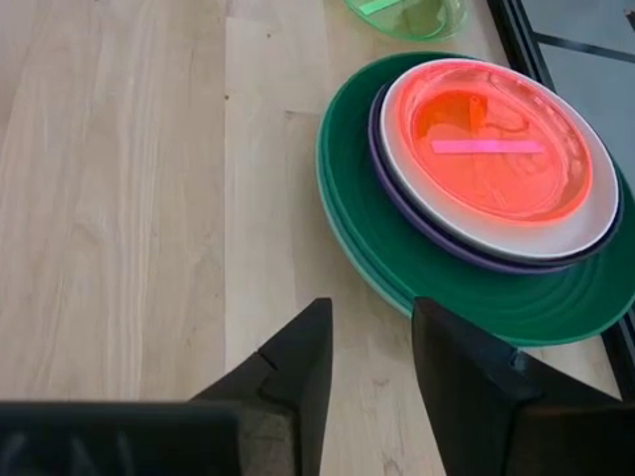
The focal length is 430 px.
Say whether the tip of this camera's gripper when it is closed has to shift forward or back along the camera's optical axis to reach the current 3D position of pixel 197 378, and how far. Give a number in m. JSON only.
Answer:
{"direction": "forward", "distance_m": 0.146}

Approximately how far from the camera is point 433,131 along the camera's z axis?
32.5 centimetres

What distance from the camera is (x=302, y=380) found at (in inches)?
2.54

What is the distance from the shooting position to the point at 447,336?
0.264ft

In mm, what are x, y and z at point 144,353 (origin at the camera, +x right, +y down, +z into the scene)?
(-101, 68, 254)

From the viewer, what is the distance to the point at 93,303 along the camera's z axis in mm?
258

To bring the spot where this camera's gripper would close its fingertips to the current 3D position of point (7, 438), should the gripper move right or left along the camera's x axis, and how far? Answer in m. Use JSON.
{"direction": "left", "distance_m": 0.039}

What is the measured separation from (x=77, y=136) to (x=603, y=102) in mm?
2416

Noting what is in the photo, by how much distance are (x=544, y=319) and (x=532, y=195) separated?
0.092 m

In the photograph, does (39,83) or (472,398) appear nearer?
(472,398)

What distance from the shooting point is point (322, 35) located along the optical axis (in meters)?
0.408

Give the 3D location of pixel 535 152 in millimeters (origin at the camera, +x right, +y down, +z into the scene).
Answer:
(172, -67, 332)

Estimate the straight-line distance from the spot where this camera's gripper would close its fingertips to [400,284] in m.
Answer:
0.151

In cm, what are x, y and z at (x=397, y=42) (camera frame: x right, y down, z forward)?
(8.1, -19.8, 43.2)

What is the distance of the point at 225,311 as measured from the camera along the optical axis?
27.6cm

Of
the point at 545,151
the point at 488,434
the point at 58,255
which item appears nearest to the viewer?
the point at 488,434

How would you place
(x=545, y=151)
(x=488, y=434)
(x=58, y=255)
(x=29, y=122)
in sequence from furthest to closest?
(x=545, y=151)
(x=29, y=122)
(x=58, y=255)
(x=488, y=434)

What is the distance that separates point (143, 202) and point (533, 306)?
26.9cm

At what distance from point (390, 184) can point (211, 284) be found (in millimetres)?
134

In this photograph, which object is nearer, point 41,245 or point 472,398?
point 472,398

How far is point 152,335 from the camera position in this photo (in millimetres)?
259

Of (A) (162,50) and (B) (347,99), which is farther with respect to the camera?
(A) (162,50)

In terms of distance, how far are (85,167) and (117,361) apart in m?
0.134

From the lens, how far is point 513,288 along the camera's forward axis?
0.924 ft

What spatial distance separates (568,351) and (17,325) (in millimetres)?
374

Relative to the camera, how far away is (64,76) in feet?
1.042

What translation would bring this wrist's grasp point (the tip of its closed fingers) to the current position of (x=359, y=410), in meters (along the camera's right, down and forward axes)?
(0.013, 0.091, 0.162)
